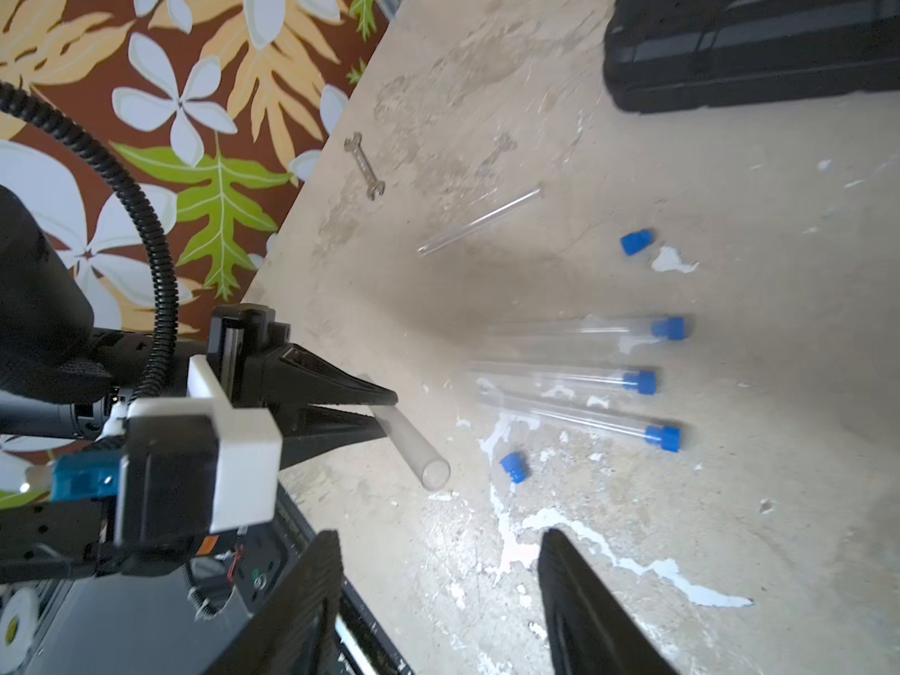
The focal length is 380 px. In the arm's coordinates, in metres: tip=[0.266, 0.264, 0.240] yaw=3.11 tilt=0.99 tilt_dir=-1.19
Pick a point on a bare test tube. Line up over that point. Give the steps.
Bare test tube: at (477, 223)
Spot straight below the gripper: (601, 529)
Error right in the picture: about -0.083 m
Error up in the picture: about 0.284 m
Picture right, in the arm's axes = (cos(yaw), sin(yaw)) = (cos(3.11), sin(3.11)) = (-1.000, 0.032)
Picture up, in the arm's axes = (-sin(yaw), cos(yaw)) = (-0.032, -1.000)
Move = error right * picture right + error up * picture up = -0.083 * (-1.000, 0.032) + 0.284 * (-0.032, -1.000) = (0.074, -0.287) m
Goal = tip + move = (0.266, 0.264) + (0.074, -0.287) = (0.340, -0.023) m
Length of the move = sqrt(0.074^2 + (-0.287)^2) = 0.296 m
Lined up to begin with (within 0.02 m)? 0.296 >= 0.02, so no
